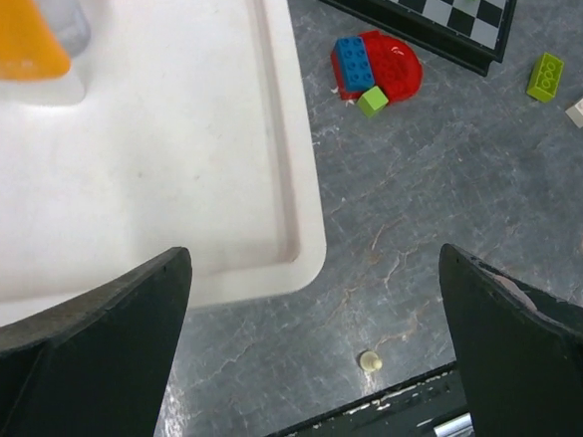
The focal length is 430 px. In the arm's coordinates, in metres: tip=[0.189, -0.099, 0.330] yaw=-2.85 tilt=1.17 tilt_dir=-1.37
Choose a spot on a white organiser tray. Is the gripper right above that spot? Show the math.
White organiser tray: pixel (188, 158)
Going straight down, the gripper lands at: (285, 275)
Offset right in the picture ≈ -0.052 m
Offset up in the picture ≈ 0.063 m
Picture right, in the arm's axes = (cos(yaw), sin(yaw)) = (cos(-2.85), sin(-2.85)) = (-0.958, -0.287)
Picture up, in the arm's axes = (-sin(yaw), cos(yaw)) = (0.287, -0.958)
Move = offset right × picture right + offset up × picture up = -0.052 × (-0.958, -0.287) + 0.063 × (0.287, -0.958) = (0.068, -0.045) m
Target = tip + move = (0.189, -0.099) + (0.068, -0.045) = (0.257, -0.144) m
Length of the move = √(0.068² + (-0.045)²) = 0.082 m
Lined up (within 0.02 m)? 0.082 ≥ 0.02, so no
